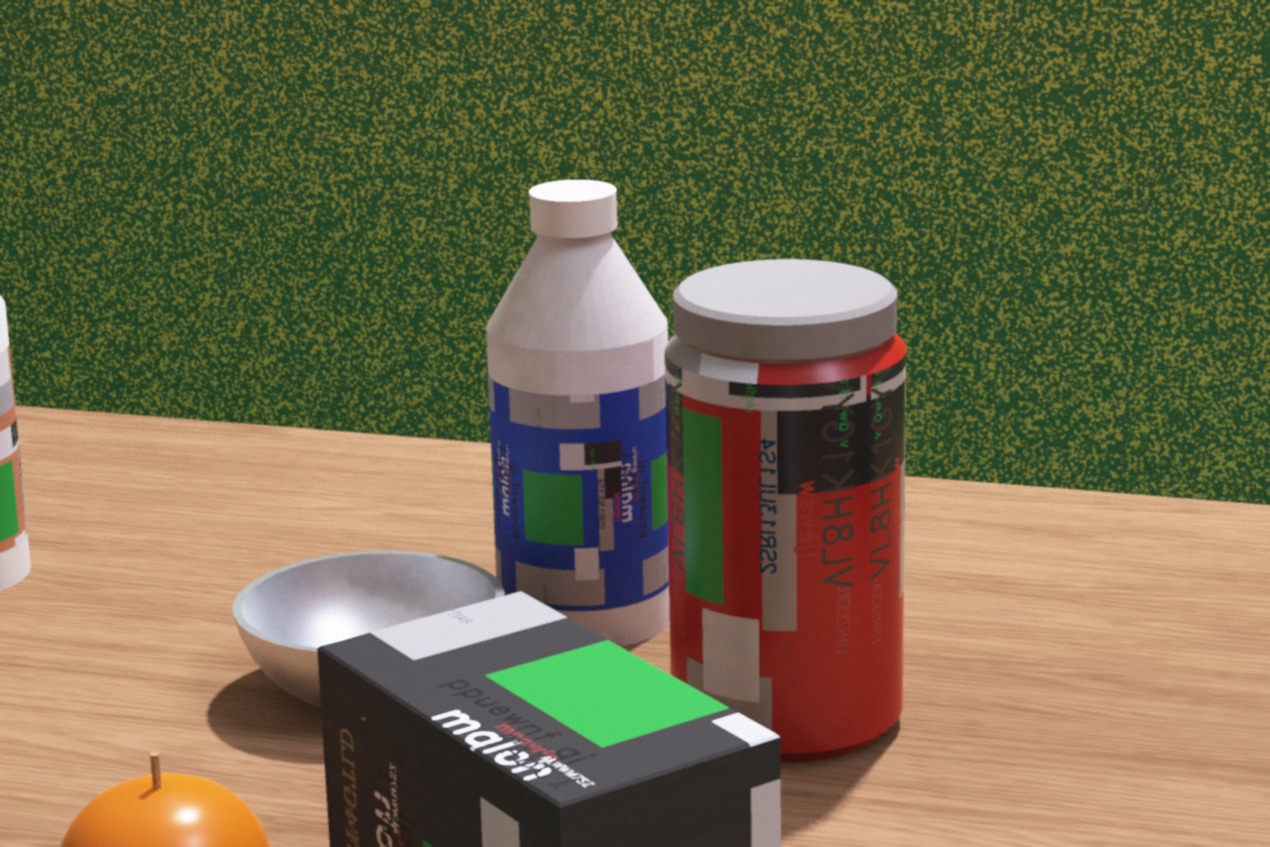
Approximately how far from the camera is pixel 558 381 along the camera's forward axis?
0.95m

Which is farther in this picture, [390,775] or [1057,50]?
[1057,50]

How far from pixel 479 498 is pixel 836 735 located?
28.7cm

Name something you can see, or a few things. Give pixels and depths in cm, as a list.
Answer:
- jar [789,499]: 86.1 cm

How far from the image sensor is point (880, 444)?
869 millimetres

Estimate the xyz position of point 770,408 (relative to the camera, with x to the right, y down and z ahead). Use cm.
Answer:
(4.1, -0.5, 85.2)

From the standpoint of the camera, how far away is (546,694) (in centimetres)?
75.5

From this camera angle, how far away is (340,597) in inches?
38.79

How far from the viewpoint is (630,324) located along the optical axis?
0.96m

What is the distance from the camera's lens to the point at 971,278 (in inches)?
53.42

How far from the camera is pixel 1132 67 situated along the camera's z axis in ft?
4.27

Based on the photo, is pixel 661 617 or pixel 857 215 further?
pixel 857 215

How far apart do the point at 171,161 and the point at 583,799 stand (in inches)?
32.89

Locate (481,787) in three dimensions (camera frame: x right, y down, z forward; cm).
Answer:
(-4.0, 9.5, 72.4)

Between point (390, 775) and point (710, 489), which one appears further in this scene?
point (710, 489)

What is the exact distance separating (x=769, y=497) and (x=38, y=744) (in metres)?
0.26

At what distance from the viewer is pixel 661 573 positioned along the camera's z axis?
3.263 feet

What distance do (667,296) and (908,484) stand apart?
0.967 feet
